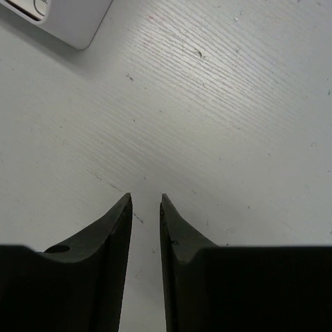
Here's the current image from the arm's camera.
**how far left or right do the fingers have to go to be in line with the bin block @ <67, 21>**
Left: 5.5 centimeters

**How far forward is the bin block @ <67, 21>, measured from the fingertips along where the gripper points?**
11.1 centimeters

